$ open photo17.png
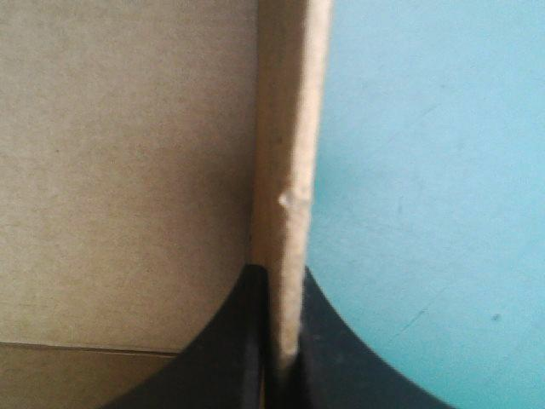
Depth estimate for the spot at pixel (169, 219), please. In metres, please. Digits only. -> 0.180
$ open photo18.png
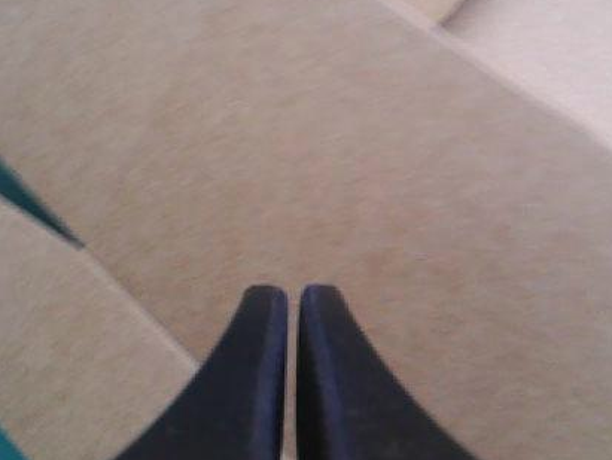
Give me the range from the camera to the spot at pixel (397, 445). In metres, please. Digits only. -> 0.079
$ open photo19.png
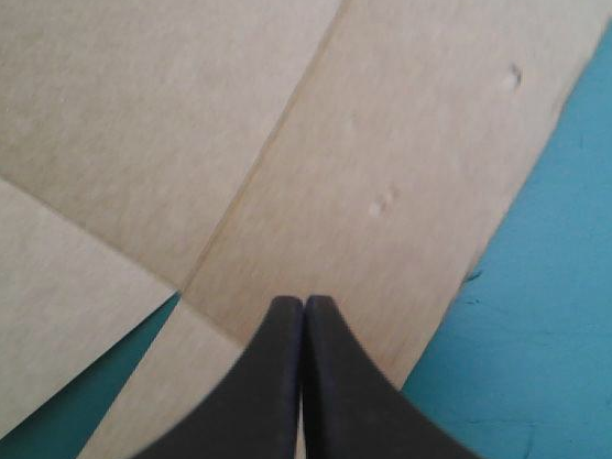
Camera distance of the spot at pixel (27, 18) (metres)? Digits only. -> 0.232
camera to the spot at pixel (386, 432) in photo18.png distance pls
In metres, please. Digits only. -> 0.081
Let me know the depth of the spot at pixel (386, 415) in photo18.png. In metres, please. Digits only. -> 0.084
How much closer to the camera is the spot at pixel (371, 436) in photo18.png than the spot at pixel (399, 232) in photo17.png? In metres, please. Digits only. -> 0.117
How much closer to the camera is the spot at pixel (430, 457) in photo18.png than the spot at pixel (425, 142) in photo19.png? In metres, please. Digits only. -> 0.146
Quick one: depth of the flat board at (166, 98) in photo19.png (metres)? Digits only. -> 0.226
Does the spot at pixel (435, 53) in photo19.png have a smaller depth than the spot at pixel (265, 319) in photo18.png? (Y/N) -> N
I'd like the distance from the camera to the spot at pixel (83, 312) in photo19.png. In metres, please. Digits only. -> 0.231
